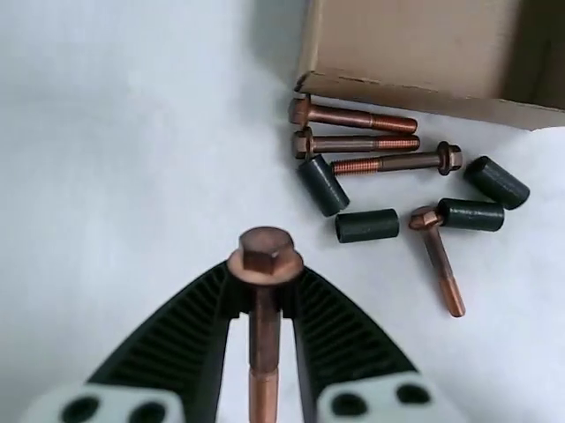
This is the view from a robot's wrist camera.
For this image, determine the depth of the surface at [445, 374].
It's 255 millimetres away.
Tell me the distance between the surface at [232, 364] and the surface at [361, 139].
157 millimetres or so.
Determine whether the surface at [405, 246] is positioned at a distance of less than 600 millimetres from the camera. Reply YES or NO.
YES.
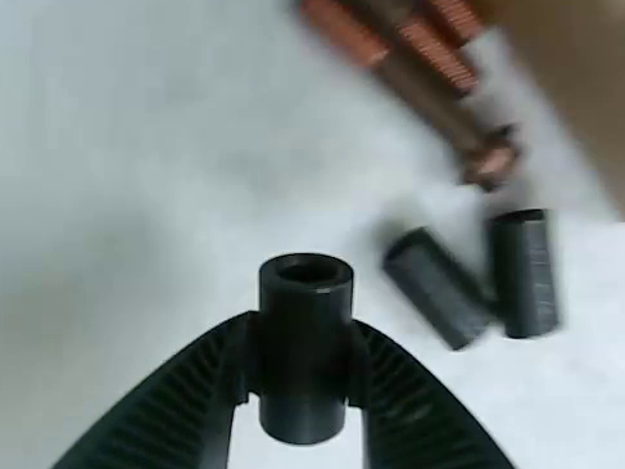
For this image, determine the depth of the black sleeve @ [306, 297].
It's 114 millimetres away.
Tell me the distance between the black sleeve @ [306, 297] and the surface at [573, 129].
100 millimetres or so.
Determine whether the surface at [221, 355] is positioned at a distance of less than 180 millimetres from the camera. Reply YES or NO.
YES.
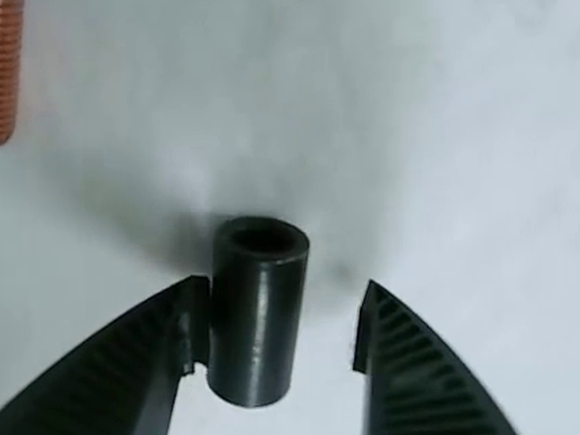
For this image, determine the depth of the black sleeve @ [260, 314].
It's 113 millimetres away.
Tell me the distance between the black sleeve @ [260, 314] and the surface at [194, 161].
31 millimetres or so.
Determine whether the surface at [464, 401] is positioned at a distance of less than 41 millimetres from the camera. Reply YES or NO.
NO.
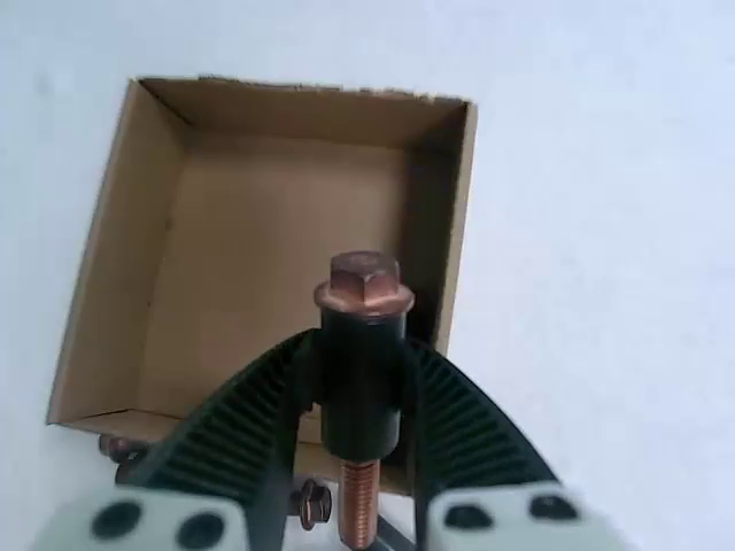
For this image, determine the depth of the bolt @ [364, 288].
It's 112 millimetres away.
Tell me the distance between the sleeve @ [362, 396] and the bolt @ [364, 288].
26 millimetres or so.
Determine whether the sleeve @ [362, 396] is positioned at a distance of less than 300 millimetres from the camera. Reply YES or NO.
YES.
